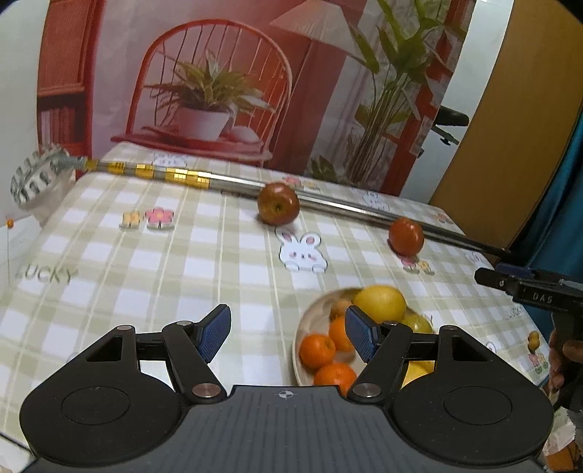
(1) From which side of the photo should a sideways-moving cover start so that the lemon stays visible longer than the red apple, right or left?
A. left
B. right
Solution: A. left
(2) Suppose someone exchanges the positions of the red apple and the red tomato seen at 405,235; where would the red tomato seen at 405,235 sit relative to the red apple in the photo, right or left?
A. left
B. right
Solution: A. left
